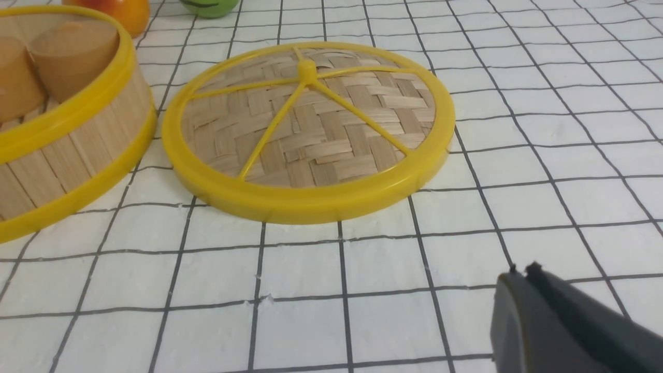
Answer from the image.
Depth-wise, the spot at pixel (x=423, y=245) or the spot at pixel (x=471, y=31): which comes first?
the spot at pixel (x=423, y=245)
Hey, which is nearer the camera, the spot at pixel (x=296, y=204) or the spot at pixel (x=627, y=97)?
the spot at pixel (x=296, y=204)
Please tell me the depth of the spot at pixel (x=621, y=101) as seen from the camera. Round it.
38 cm
Camera distance of the spot at pixel (x=500, y=168)? Round it.
33 cm
